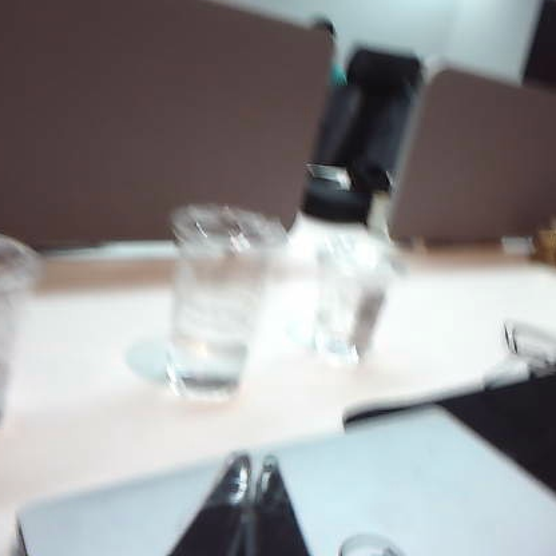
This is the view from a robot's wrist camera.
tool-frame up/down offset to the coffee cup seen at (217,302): down: 8.0 inches
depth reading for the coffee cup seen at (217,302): 19.1 inches
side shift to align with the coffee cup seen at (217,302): left: 2.8 inches
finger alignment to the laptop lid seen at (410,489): right: 2.8 inches, down: 10.5 inches
